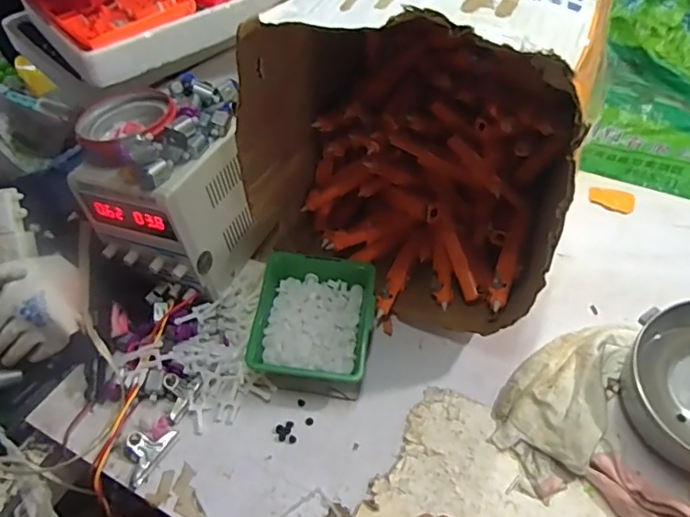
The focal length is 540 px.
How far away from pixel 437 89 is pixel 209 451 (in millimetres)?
444

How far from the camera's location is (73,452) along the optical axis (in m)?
0.470

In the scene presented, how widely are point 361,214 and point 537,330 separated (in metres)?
0.233

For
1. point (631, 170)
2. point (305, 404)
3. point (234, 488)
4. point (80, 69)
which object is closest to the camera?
point (234, 488)

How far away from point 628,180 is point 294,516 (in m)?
0.596

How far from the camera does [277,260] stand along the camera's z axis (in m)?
0.545

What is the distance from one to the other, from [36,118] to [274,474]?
568mm

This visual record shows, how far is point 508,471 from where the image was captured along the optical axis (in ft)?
1.519

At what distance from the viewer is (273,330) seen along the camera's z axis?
1.707ft

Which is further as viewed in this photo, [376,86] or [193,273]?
[376,86]

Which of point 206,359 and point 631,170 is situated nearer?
point 206,359

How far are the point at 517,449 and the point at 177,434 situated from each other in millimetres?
301

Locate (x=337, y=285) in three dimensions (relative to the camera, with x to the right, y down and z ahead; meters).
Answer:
(-0.008, 0.028, 0.552)

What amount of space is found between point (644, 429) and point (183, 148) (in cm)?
47.6

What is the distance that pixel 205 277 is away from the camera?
0.543 meters

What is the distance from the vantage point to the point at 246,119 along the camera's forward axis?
45.9 cm

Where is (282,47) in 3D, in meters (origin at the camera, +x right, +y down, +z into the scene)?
(-0.052, -0.175, 0.446)

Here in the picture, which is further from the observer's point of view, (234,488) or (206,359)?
(206,359)

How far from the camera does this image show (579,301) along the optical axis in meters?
0.579

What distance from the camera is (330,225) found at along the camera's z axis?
2.055ft

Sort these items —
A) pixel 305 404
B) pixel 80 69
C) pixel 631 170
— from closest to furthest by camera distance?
pixel 305 404, pixel 80 69, pixel 631 170

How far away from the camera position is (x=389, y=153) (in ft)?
1.984

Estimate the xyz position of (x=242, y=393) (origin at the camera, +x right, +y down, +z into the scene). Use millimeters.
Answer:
(-97, 128, 510)
